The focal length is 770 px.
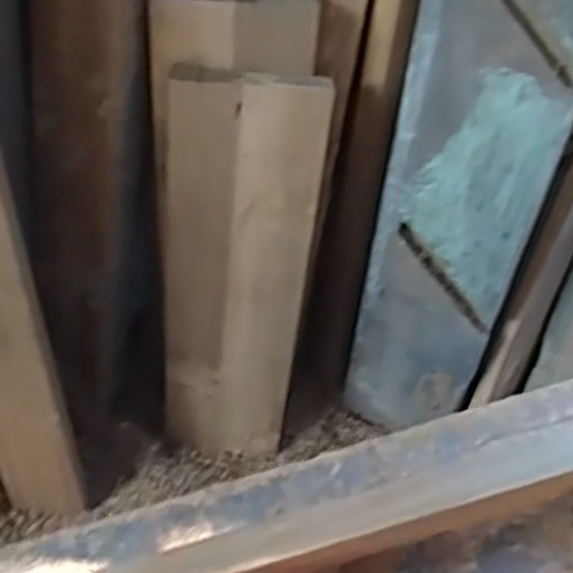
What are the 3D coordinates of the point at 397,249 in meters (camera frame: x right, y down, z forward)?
(0.154, -0.053, 1.076)

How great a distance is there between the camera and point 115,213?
0.993 m

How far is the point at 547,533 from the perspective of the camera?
794mm

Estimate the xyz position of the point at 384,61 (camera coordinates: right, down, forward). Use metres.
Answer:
(0.116, -0.267, 0.906)

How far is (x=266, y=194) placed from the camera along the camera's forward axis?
0.946m

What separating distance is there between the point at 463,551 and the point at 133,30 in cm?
64.4

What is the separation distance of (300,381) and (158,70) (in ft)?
2.005

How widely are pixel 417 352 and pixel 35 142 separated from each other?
2.186 feet

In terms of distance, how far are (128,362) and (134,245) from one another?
0.872 ft

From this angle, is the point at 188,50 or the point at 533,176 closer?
the point at 188,50

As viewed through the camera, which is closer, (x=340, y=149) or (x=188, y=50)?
(x=188, y=50)

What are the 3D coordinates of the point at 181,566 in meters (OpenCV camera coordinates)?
(-0.090, 0.237, 0.657)

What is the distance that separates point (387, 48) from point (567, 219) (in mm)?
373

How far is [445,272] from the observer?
1089 millimetres

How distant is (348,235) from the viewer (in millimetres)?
1091

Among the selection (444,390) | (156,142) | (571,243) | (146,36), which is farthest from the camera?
(444,390)

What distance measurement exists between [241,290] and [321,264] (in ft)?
0.480

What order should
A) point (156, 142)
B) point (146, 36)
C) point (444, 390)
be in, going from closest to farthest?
point (146, 36)
point (156, 142)
point (444, 390)

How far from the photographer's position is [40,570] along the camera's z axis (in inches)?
29.67

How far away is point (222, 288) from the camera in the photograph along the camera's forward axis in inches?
41.49

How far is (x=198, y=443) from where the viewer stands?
1261mm

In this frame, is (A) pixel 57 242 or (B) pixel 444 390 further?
(B) pixel 444 390

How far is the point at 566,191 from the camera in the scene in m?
1.050
